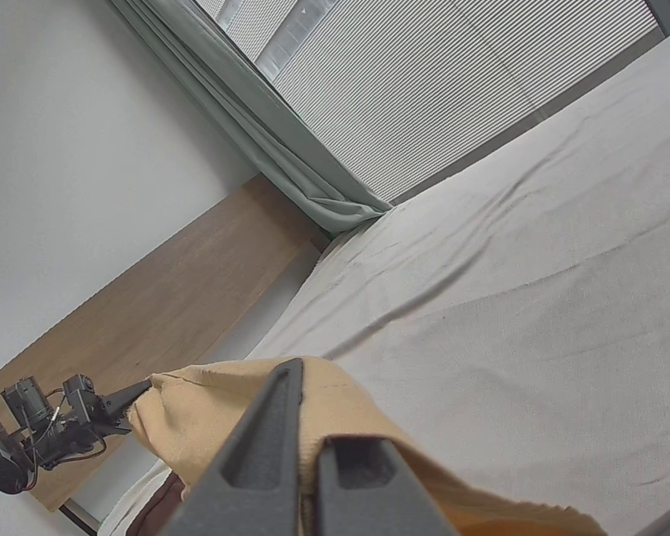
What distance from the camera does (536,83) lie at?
34.50 inches

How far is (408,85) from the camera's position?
1055 millimetres

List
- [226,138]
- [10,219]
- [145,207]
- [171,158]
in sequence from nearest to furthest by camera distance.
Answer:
[10,219], [145,207], [171,158], [226,138]

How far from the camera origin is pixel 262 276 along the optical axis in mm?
1286

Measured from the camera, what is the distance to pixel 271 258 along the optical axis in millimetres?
1337

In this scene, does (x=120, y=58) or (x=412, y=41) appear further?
(x=120, y=58)

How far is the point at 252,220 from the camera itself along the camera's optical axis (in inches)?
52.70

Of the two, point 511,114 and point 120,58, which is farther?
point 120,58

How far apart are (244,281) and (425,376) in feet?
2.927

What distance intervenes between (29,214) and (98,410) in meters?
0.936

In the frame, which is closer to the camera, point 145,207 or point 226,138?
point 145,207

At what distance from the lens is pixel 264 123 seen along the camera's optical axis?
1.242 metres

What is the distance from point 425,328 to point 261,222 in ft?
3.180

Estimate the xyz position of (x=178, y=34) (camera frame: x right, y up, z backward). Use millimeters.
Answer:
(-708, 1028, -1099)

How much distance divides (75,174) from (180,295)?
616 millimetres

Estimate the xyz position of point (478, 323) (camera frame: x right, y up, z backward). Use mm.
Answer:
(221, -91, -492)

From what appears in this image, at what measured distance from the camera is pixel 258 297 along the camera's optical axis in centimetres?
124.6

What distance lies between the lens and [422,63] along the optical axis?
99.0 cm

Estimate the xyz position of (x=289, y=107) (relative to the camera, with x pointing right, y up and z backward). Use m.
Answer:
(-0.194, 0.699, -1.289)

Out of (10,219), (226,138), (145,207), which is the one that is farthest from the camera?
(226,138)

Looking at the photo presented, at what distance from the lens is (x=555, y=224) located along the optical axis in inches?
19.94

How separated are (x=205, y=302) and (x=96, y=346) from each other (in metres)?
0.395

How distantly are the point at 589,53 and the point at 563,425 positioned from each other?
1.114 m
